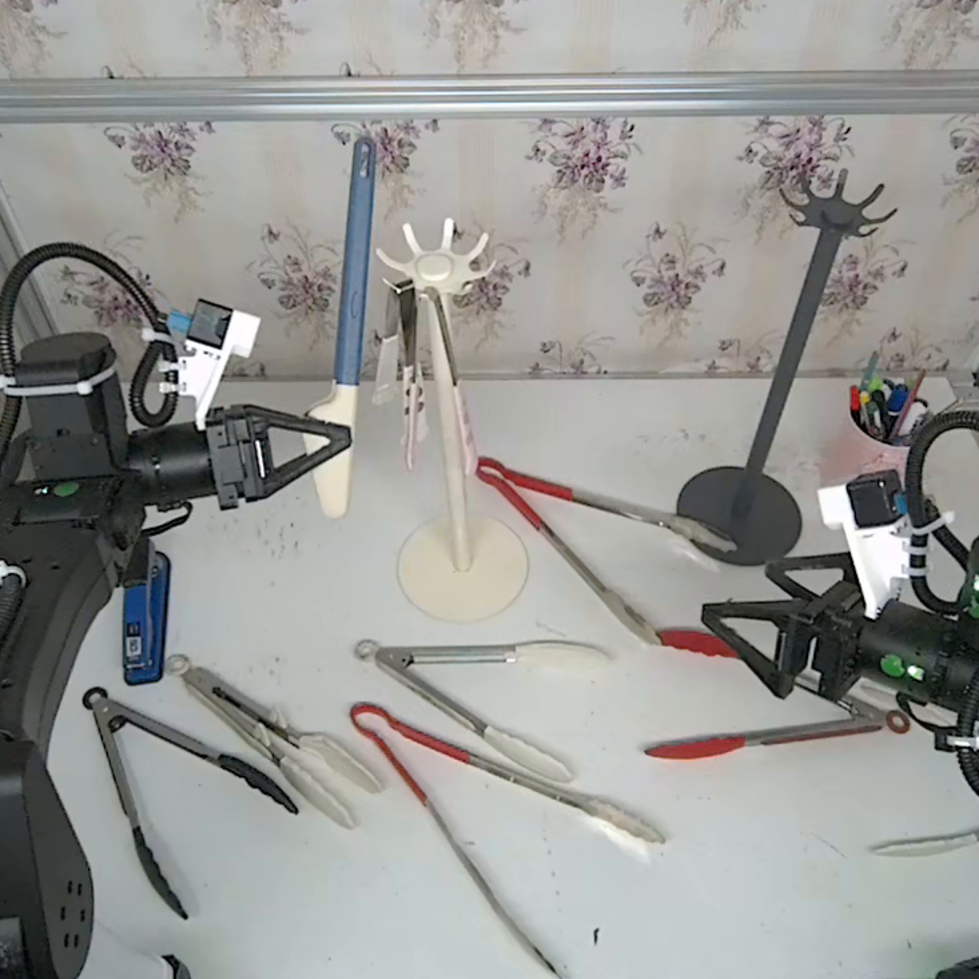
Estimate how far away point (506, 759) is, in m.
0.91
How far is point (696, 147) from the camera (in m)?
1.06
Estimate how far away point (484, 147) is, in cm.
104.8
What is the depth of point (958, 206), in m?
1.11
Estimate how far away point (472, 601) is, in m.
1.03
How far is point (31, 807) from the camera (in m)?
0.43
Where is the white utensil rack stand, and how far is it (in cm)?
(458, 576), 104.4 cm
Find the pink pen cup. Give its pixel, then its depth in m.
(882, 409), 1.044 m
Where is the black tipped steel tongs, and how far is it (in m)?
(114, 709), 0.932 m
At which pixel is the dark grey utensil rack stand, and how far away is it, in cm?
(748, 514), 109.1 cm
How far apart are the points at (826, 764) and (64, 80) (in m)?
0.99
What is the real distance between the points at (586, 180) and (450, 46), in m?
0.21
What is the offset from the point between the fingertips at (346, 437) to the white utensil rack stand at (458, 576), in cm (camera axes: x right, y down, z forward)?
7.1, 13.8, 29.8
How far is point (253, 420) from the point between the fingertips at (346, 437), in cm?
7.5
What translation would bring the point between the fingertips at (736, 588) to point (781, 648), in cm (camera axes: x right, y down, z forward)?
1.1, 3.0, -8.1
